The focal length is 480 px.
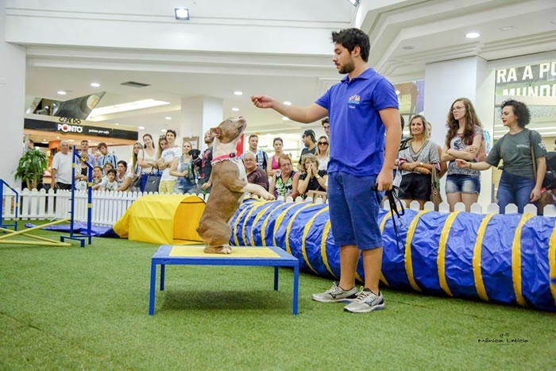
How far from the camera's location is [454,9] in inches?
254

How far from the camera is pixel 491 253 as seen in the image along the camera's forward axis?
10.3ft

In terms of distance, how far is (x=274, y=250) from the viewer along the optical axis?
3.27 m

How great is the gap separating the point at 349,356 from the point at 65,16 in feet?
31.7

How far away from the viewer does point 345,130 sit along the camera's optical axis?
3.00 metres

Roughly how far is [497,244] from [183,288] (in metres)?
2.17

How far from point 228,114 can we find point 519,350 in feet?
48.6

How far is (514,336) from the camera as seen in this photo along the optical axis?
2.43 m

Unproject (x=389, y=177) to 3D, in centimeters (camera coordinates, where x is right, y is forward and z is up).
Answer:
(65, 280, 5)

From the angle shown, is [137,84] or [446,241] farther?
[137,84]

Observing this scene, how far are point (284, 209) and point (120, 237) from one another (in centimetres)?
334

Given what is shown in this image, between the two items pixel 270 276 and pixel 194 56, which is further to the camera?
pixel 194 56

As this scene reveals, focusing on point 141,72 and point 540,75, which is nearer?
point 540,75

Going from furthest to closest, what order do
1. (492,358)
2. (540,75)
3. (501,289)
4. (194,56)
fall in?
(194,56) → (540,75) → (501,289) → (492,358)

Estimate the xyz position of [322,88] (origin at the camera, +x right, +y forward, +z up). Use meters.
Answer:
(1.03, 11.31, 2.27)

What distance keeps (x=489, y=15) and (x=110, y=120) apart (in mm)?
17928

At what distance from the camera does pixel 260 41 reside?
9.55 meters

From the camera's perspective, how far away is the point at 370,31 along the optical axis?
7844mm

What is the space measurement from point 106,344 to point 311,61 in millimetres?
8530

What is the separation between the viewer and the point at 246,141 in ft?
78.1

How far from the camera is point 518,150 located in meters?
4.62

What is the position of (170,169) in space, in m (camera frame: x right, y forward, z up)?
(-1.73, 7.77, 0.26)

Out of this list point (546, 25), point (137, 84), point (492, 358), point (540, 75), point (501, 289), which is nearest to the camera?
point (492, 358)
